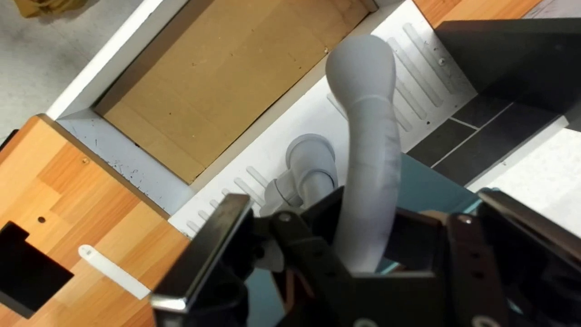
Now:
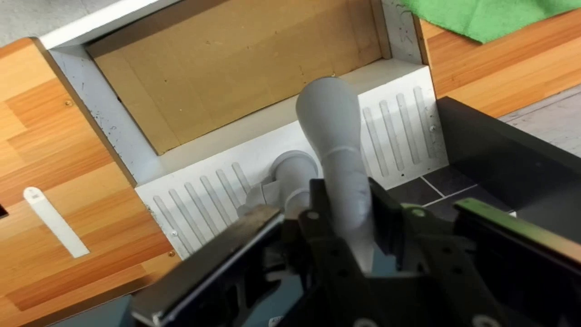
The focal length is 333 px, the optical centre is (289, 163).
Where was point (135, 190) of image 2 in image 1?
[168, 221]
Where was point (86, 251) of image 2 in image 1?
[147, 291]
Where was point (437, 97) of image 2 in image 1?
[434, 26]
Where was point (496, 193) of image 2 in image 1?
[535, 103]
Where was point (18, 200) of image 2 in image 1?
[77, 260]
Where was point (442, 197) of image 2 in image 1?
[476, 130]
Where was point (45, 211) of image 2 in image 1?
[101, 264]
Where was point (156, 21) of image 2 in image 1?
[142, 62]
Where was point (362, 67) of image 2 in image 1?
[353, 30]
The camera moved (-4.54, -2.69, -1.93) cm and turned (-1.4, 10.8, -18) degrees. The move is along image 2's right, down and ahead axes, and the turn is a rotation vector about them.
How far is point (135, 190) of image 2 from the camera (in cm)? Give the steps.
In image 1: (168, 221)
Lens distortion: small
Without the rotation = (168, 221) rotated by (1.4, -10.8, 18) degrees = (80, 164)
Parallax in x = 80 − 135 = -55 px
Pixels from centre = 80 − 289 = -209 px
Depth = (focal length × move right − pixels from centre × move ahead) / parallax = (333 × (-4.54) − (-209) × (-1.93)) / (-55) = (-1511.82 − 403.37) / (-55) = -1915.19 / (-55) = 34.8 cm
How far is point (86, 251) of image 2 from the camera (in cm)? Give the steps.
In image 1: (147, 291)
Lens distortion: small
Without the rotation = (147, 291) rotated by (1.4, -10.8, 18) degrees = (31, 230)
Parallax in x = 31 − 86 = -55 px
Pixels from centre = 31 − 289 = -258 px
Depth = (focal length × move right − pixels from centre × move ahead) / parallax = (333 × (-4.54) − (-258) × (-1.93)) / (-55) = (-1511.82 − 497.94) / (-55) = -2009.76 / (-55) = 36.5 cm
